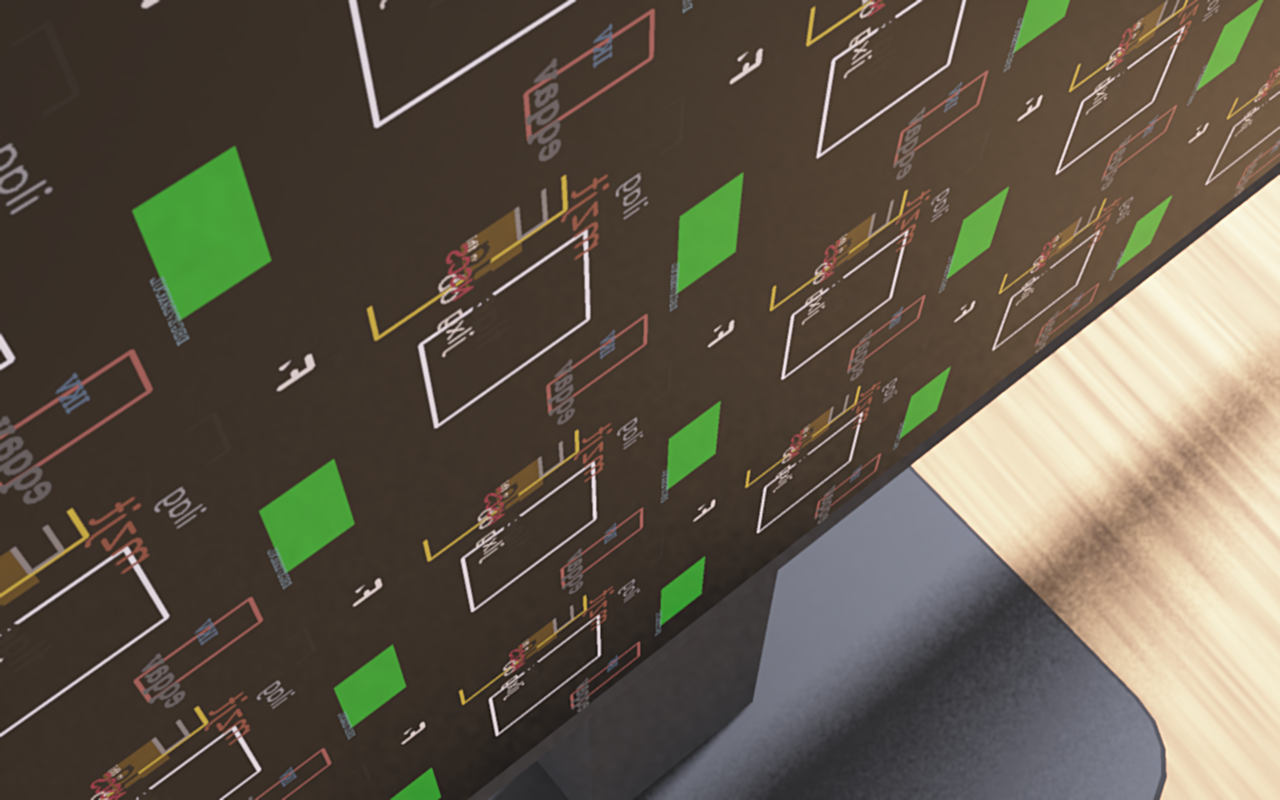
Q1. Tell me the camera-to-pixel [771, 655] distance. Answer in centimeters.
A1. 51.8

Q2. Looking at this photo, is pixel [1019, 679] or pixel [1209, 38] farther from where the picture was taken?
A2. pixel [1019, 679]

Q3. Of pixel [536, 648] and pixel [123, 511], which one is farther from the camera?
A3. pixel [536, 648]

